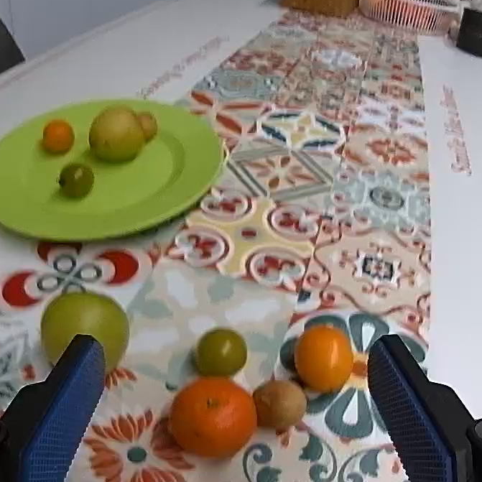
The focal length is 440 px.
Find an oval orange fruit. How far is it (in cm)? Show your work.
Position in the image: (323, 355)
Opposite edges: (294, 358), (353, 358)
Apparent size = 353 - 294 = 59 px
True size ~ 3.2 cm
Distance from the camera = focal length * true size / apparent size = 440 * 3.2 / 59 = 23.9 cm
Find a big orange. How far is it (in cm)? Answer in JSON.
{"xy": [212, 414], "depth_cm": 18.7}
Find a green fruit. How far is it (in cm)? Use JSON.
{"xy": [72, 313], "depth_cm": 21.1}
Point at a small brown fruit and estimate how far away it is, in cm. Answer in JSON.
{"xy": [279, 401], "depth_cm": 20.4}
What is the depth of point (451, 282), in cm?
30.4
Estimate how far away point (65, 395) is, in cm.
9.1
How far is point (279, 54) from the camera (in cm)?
66.1
